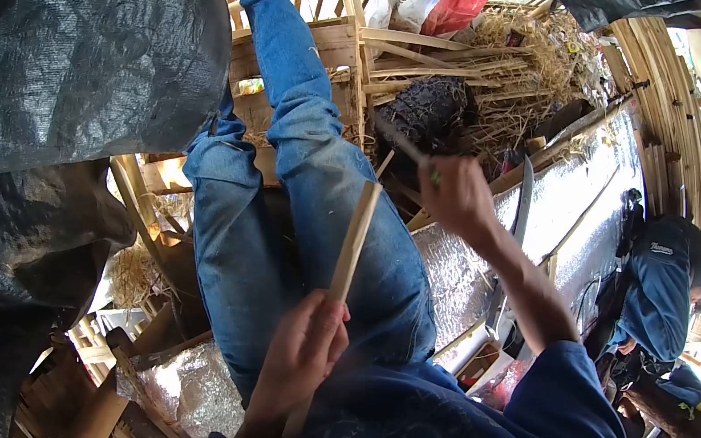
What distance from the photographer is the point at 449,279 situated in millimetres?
492

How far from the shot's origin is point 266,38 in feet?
1.262

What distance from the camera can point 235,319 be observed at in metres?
0.307

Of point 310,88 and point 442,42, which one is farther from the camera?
point 442,42

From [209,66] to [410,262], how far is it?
1.144 ft

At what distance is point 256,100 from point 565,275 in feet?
2.848

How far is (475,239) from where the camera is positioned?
0.264 m

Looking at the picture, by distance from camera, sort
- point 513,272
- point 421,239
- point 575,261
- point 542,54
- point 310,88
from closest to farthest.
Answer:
point 513,272 → point 310,88 → point 421,239 → point 575,261 → point 542,54

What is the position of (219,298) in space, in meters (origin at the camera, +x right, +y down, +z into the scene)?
(-0.170, 0.102, 0.316)

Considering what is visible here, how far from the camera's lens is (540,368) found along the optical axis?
0.226 meters

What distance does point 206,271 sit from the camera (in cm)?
32.2

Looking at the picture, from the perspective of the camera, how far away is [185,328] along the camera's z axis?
57.8 cm

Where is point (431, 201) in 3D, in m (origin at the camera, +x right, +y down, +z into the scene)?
(0.085, -0.019, 0.277)

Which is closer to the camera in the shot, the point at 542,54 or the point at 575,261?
the point at 575,261

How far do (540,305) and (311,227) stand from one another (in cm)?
30.7

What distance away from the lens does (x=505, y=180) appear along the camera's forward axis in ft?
1.689

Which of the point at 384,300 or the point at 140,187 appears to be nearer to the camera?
the point at 384,300

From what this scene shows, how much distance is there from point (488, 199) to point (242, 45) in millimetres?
536

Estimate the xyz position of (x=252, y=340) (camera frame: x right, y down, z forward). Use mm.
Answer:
(-122, 150, 301)

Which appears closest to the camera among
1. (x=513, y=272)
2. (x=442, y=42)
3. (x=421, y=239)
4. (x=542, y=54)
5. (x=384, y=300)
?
(x=513, y=272)

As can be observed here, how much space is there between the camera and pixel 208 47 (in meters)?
0.199

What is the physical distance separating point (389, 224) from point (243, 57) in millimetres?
445

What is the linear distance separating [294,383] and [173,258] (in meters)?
0.491
